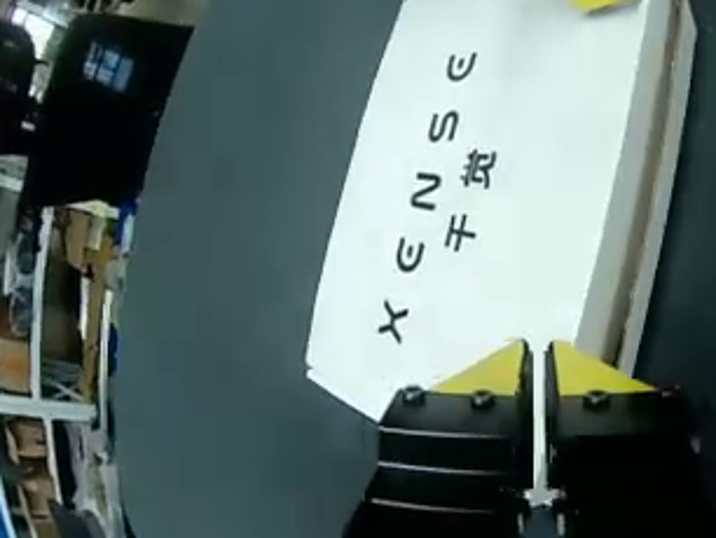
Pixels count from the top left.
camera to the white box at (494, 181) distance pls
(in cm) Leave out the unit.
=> 17.4
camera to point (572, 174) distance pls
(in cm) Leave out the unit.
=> 15.1
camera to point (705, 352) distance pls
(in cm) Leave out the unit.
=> 15.0
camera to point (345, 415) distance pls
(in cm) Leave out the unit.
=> 29.2
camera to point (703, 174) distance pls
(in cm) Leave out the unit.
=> 15.4
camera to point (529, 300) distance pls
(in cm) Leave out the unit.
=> 15.7
